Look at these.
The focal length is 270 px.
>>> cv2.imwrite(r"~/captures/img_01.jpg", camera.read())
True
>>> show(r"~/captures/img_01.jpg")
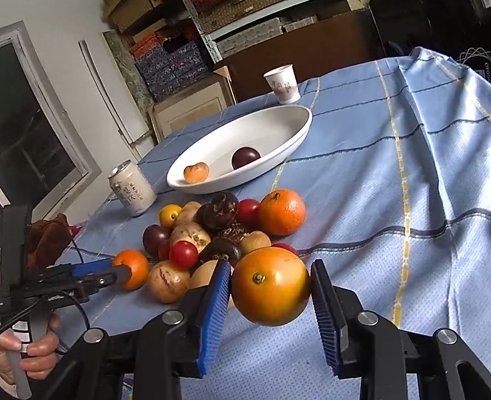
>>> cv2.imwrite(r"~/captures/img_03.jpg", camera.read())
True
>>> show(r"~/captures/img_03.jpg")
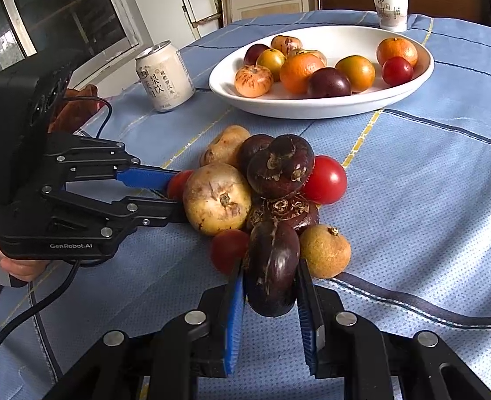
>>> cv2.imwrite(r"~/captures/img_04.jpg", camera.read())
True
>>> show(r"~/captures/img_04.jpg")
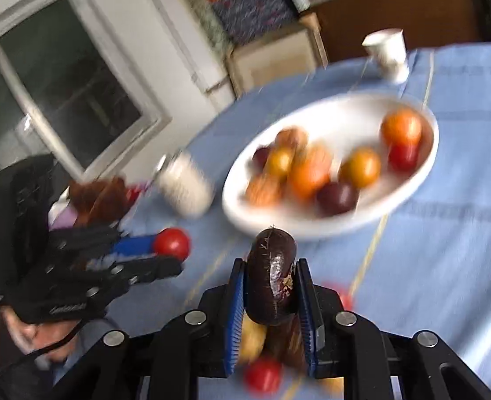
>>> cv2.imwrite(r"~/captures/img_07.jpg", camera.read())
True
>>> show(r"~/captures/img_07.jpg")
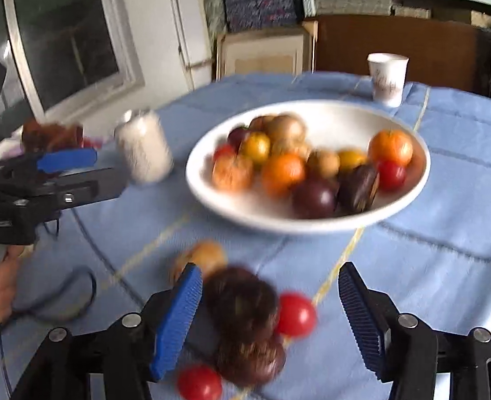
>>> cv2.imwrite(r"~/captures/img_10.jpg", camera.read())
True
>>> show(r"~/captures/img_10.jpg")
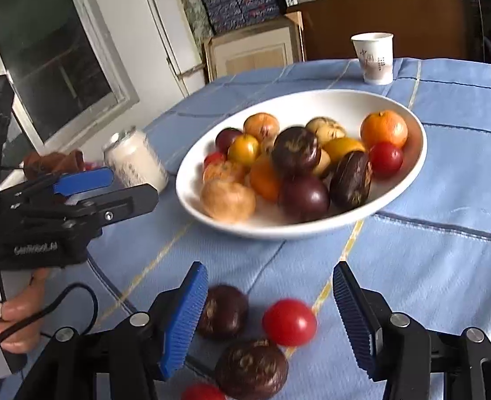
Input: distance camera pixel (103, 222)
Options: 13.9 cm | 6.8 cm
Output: 13.9 cm
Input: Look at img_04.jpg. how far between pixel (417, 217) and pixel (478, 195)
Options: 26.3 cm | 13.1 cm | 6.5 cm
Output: 6.5 cm
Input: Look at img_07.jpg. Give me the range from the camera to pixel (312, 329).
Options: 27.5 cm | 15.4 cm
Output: 15.4 cm
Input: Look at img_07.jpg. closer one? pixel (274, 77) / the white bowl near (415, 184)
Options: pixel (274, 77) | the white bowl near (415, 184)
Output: the white bowl near (415, 184)
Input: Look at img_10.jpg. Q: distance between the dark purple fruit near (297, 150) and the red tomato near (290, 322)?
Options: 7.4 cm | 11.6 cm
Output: 11.6 cm
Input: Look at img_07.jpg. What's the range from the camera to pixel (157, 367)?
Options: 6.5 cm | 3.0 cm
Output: 6.5 cm
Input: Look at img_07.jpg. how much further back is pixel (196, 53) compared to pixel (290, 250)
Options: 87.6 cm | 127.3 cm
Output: 127.3 cm
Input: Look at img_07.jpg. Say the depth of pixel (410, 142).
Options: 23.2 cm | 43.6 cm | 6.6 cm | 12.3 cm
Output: 23.2 cm
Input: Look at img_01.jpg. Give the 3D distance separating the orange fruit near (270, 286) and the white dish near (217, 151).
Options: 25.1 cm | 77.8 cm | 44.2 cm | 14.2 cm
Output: 44.2 cm
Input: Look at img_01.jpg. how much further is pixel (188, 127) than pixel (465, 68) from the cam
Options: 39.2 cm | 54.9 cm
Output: 54.9 cm
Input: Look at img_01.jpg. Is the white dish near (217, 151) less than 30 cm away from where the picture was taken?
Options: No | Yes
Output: No
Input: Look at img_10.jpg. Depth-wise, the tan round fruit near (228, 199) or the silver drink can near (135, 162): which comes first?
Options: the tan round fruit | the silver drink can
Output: the tan round fruit
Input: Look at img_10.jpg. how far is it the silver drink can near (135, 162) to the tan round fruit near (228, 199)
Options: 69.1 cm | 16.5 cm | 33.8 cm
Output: 16.5 cm
